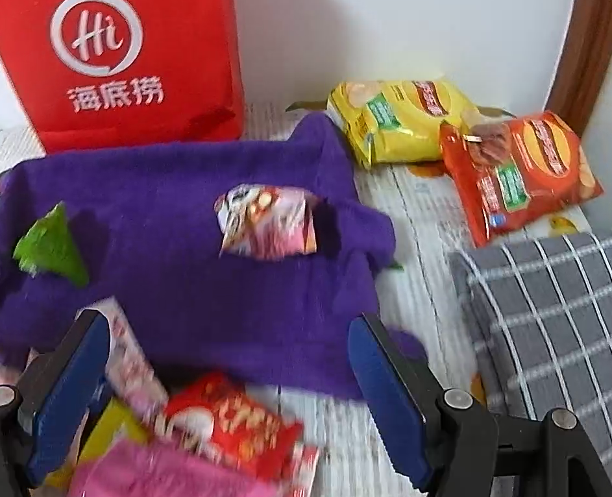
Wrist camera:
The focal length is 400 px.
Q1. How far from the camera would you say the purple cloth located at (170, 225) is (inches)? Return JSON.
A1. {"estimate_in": 13.3}

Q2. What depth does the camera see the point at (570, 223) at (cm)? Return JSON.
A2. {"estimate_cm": 37.0}

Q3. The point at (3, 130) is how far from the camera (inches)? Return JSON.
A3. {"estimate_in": 17.0}

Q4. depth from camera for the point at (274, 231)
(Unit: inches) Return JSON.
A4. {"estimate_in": 11.9}

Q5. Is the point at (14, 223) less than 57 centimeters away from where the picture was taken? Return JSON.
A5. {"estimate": true}

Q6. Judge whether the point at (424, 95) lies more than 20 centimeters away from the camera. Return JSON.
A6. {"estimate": true}

